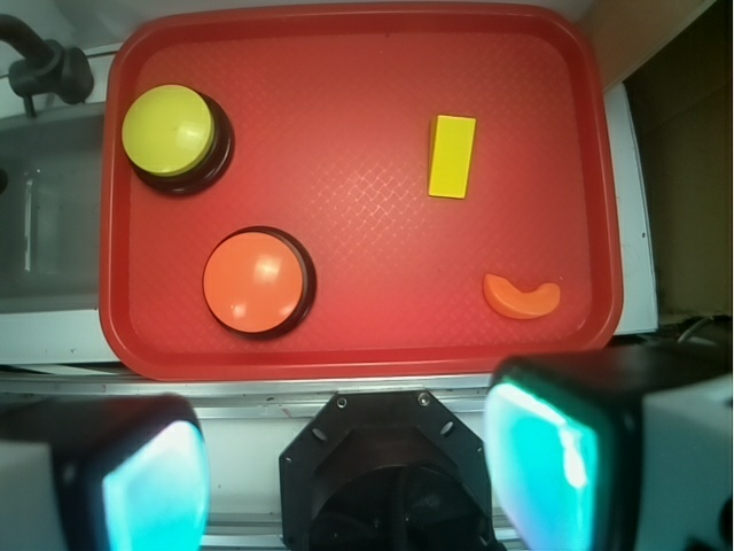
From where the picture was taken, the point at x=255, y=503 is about 277mm away.
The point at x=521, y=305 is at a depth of 285mm.
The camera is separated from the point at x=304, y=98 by 302mm.
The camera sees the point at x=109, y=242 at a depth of 276mm.
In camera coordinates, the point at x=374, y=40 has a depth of 307mm.
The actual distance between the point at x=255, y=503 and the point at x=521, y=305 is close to 251mm.
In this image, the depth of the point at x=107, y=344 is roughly 292mm.
